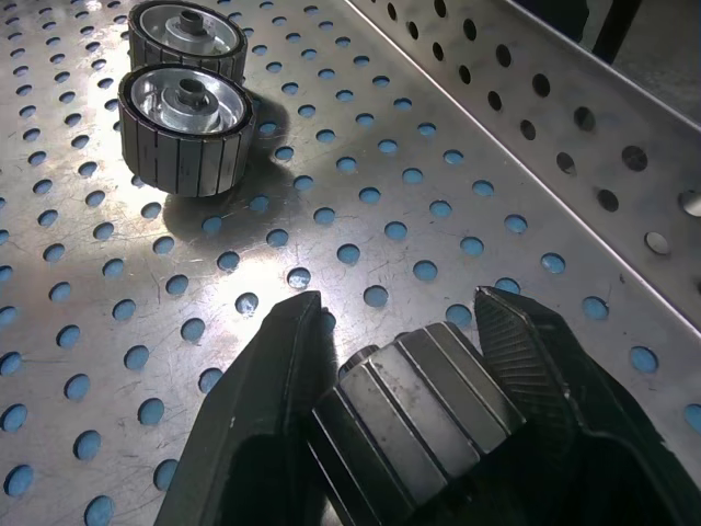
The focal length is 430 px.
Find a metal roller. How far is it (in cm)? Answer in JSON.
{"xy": [186, 117], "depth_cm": 12.4}
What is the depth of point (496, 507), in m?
0.078
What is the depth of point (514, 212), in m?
0.136
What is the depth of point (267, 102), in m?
0.168
